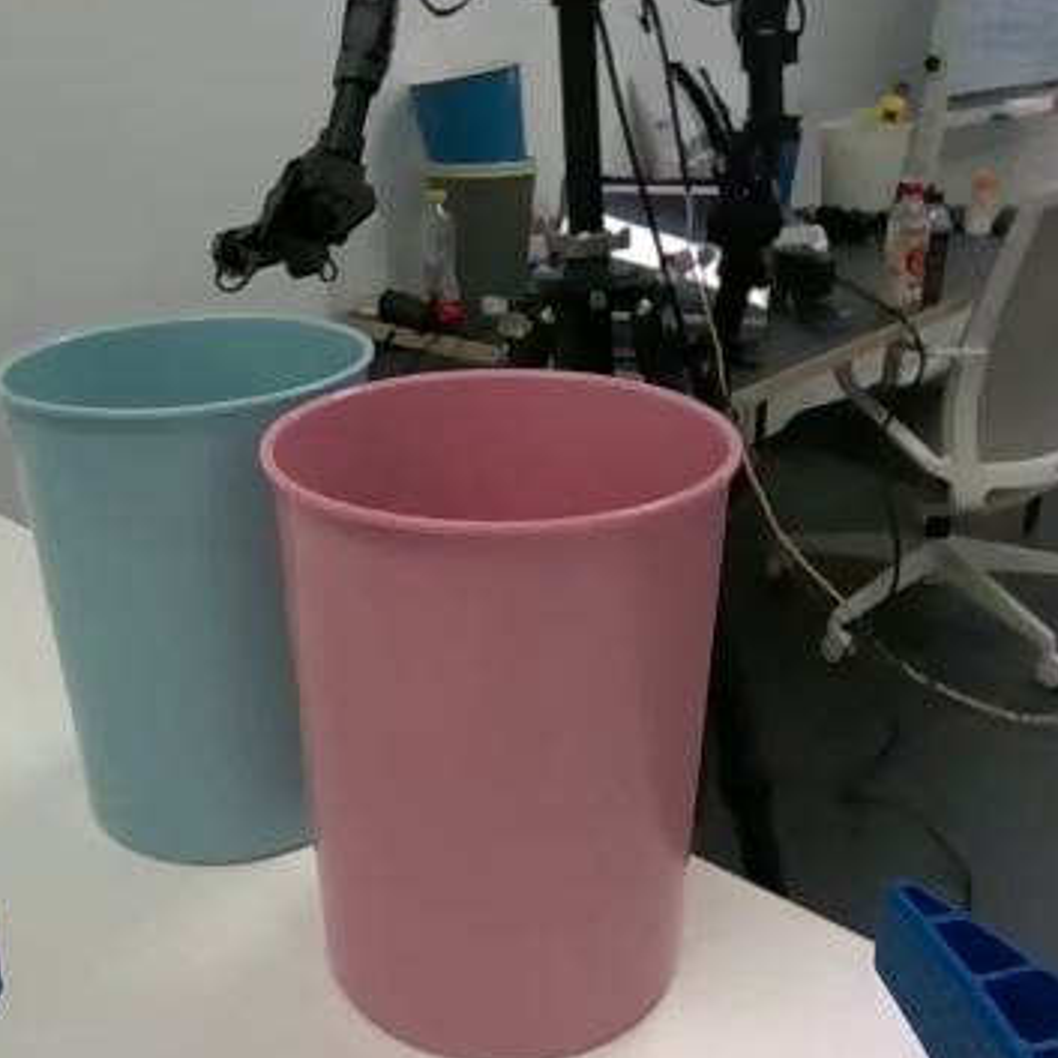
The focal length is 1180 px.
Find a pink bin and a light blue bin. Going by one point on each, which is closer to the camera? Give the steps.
Pink bin: pixel (511, 735), depth ~ 36.8 cm
Light blue bin: pixel (175, 591), depth ~ 48.2 cm
Compare the depths: 36.8 < 48.2
Answer: pink bin
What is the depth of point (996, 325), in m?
2.031
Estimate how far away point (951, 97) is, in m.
3.022
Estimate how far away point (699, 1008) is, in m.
0.461
